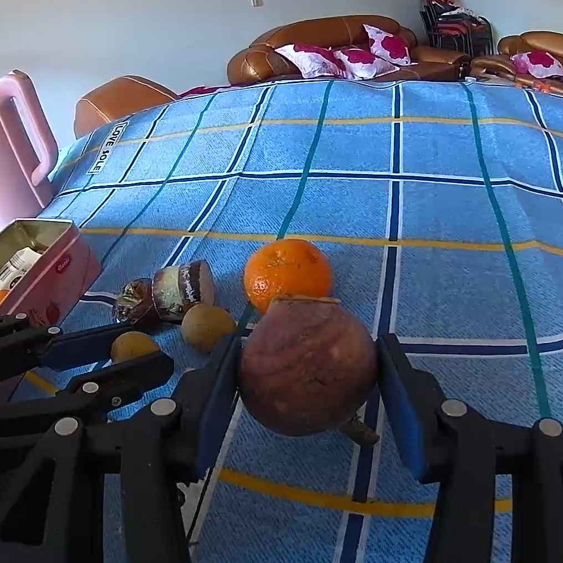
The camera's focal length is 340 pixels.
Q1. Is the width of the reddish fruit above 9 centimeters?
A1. No

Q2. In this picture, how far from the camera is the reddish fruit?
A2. 9.3 centimeters

